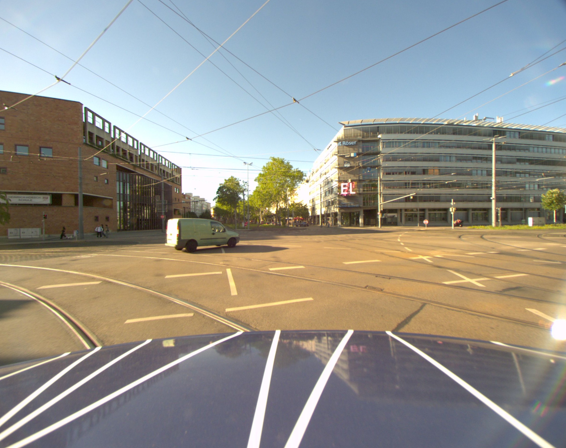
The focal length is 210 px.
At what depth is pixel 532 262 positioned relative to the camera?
815 cm

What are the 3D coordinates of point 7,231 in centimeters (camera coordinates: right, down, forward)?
(-3803, 105, 2881)

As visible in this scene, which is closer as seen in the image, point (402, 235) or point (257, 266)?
point (257, 266)

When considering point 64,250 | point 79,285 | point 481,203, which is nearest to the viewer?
point 79,285

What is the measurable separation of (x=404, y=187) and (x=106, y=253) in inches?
2242

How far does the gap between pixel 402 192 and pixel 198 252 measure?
172 ft

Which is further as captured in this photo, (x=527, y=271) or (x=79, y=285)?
(x=527, y=271)

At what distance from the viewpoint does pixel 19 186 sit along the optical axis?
2917 cm

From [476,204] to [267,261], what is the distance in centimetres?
6641

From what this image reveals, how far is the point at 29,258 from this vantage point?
10.7 meters

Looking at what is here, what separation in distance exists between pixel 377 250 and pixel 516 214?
240 ft

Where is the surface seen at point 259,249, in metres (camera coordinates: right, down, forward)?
(-1.41, 1.53, 12.90)

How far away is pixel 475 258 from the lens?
9.15m

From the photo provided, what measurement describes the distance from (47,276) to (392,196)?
56.6 metres

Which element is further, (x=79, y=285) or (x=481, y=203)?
(x=481, y=203)

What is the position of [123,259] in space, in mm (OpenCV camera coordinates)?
(-7560, 1679, 9987)

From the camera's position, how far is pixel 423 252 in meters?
10.8

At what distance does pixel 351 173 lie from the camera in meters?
53.6

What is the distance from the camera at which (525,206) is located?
5784cm

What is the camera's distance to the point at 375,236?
71.5 ft

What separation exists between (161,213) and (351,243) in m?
48.2

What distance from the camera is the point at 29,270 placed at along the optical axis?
25.7ft

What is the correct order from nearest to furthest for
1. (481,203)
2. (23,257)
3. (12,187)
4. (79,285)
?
(79,285) → (23,257) → (12,187) → (481,203)
